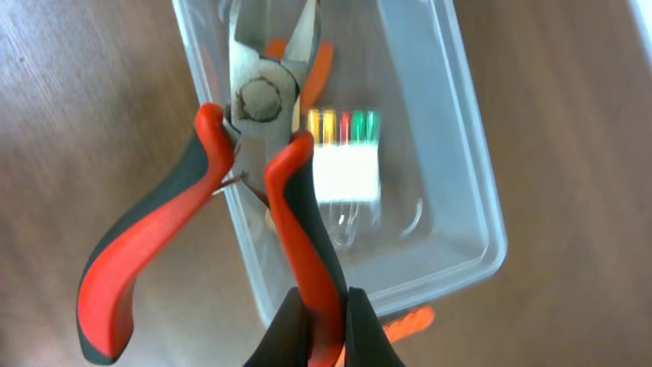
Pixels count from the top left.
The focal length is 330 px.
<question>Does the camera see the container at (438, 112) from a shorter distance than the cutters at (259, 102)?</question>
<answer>nope</answer>
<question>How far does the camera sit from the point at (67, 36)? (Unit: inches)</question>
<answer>about 11.6 inches</answer>
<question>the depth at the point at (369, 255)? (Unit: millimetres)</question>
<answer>about 337 millimetres</answer>
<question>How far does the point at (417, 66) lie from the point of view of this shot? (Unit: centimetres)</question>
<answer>about 30.9 centimetres</answer>
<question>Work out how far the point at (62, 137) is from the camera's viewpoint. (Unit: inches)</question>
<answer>about 11.7 inches</answer>
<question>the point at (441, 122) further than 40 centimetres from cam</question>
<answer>nope</answer>
